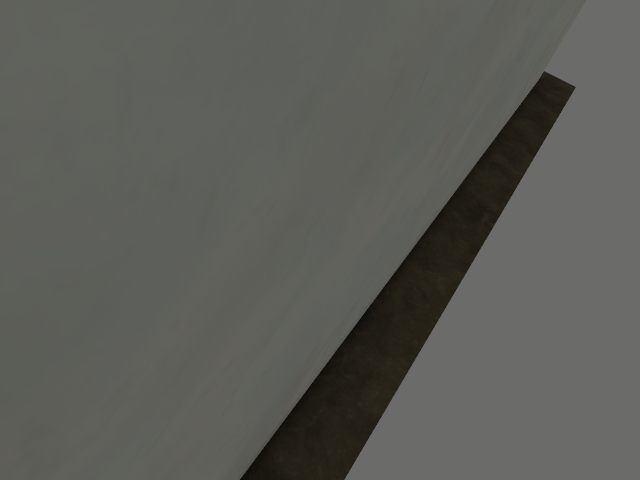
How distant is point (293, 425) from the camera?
1.314 m

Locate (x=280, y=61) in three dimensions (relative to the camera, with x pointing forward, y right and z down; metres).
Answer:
(0.283, -0.020, -0.092)

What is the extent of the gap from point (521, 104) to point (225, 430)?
98.87 inches

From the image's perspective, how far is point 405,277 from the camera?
1741mm

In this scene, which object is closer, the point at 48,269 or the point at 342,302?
the point at 48,269

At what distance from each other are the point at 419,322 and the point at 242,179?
4.520ft

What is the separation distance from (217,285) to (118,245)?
14.6 centimetres

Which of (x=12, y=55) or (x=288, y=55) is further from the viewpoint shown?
(x=288, y=55)

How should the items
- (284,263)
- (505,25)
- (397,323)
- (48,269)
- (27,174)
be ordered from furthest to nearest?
(397,323), (505,25), (284,263), (48,269), (27,174)

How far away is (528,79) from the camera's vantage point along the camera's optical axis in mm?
2199

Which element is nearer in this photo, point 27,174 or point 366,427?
point 27,174

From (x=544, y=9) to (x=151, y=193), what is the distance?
49.95 inches

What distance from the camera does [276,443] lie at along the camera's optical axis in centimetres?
127.4

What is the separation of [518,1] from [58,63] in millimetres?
855

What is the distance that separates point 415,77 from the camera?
0.552m

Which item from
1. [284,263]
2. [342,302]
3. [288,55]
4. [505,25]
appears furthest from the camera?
[342,302]

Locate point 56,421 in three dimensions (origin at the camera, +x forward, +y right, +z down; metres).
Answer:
(0.289, -0.138, 0.095)

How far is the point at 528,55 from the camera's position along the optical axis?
1.568 metres

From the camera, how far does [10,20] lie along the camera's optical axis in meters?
0.142

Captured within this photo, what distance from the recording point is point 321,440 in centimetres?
130.6

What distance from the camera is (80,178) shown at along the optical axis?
0.653 feet

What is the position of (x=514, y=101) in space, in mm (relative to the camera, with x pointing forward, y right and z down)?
(2206, 778, -554)

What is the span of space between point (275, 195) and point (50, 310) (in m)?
0.189
